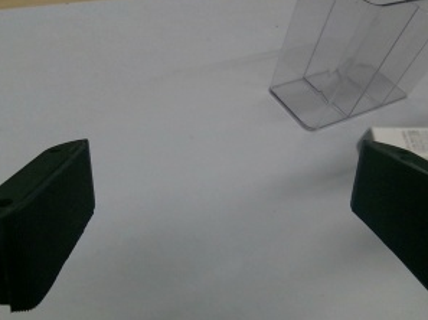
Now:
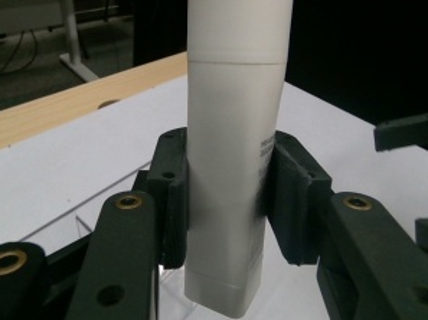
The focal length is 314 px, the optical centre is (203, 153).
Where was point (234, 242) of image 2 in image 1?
out of view
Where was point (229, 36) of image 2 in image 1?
out of view
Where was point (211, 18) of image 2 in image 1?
out of view
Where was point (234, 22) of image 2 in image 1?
out of view
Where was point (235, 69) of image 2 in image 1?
out of view
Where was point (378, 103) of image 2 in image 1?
out of view
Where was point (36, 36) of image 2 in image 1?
out of view
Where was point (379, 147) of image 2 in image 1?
moved
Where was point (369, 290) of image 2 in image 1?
on the gripper
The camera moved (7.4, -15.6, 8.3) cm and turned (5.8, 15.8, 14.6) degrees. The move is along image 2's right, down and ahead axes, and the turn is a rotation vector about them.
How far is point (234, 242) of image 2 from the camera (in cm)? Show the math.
In image 1: out of view, so can't triangulate
Depth by eye ~ 9.7 cm
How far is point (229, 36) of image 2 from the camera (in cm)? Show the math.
In image 1: out of view, so can't triangulate
Depth by eye ~ 7.7 cm
